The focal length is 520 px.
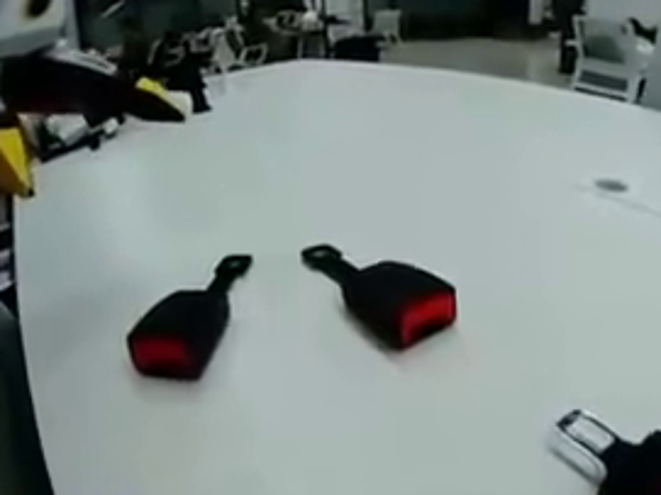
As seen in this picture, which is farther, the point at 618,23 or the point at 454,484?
the point at 618,23

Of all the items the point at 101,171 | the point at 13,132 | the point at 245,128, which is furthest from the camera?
the point at 245,128

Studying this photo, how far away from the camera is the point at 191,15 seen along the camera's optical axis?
5.895m

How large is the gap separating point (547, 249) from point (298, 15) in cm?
604.5

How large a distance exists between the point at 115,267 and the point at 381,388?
0.299 metres

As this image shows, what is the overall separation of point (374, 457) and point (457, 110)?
0.806 m

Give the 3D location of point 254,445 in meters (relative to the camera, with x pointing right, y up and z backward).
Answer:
(-0.041, -0.102, -0.254)

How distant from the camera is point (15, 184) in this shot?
246mm

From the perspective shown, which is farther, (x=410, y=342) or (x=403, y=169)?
(x=403, y=169)

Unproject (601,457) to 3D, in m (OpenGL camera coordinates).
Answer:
(0.126, -0.098, -0.204)

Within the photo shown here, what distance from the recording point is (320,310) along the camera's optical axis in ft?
1.189

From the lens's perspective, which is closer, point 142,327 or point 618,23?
point 142,327

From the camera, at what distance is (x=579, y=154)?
658 millimetres

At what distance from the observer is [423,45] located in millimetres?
5830

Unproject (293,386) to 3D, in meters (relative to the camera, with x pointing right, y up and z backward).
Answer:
(-0.022, -0.081, -0.294)

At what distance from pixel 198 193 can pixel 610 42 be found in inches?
117.03

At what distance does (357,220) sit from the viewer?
49.9cm

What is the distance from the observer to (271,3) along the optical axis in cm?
605.5

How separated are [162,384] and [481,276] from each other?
24.5 centimetres

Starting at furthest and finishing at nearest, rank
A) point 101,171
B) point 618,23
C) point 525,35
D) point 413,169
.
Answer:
point 525,35 → point 618,23 → point 101,171 → point 413,169

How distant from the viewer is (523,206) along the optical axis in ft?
1.648

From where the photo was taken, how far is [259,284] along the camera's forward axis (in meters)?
0.406

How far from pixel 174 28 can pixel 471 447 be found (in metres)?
6.667
